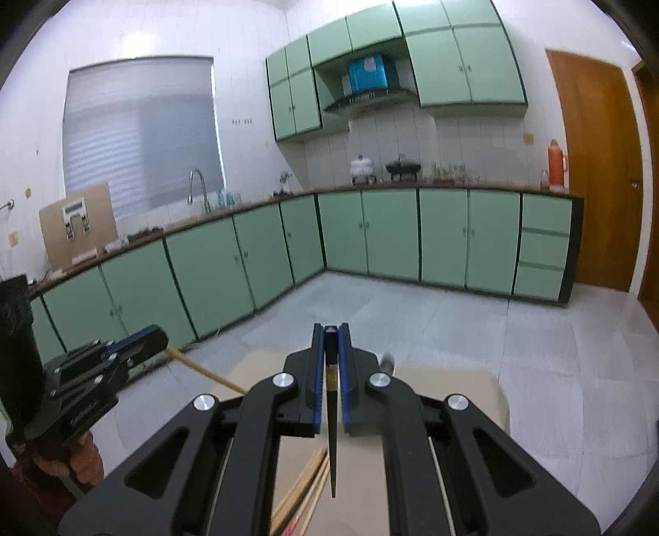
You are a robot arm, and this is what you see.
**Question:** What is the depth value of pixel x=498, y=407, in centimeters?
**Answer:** around 33.8 centimeters

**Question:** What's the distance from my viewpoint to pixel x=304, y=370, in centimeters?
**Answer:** around 8.8 centimeters

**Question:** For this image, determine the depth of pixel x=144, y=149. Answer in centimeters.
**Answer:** around 140.3 centimeters

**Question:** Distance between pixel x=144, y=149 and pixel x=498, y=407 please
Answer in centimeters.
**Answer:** around 237.6 centimeters

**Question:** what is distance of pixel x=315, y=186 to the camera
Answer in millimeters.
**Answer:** around 2840 millimeters

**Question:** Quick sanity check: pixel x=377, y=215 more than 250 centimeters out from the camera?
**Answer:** no

